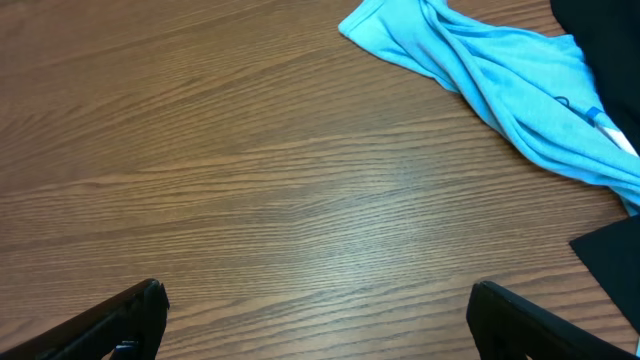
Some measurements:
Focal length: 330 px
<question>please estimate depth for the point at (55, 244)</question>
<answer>39.3 centimetres</answer>
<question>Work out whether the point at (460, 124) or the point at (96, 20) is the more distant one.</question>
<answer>the point at (96, 20)</answer>
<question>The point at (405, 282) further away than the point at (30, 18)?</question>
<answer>no</answer>
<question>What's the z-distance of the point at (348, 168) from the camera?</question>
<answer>34.5 centimetres</answer>
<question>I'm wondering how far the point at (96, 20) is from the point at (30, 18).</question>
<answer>14.7 centimetres</answer>
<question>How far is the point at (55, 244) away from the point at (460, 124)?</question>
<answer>49.1 centimetres</answer>
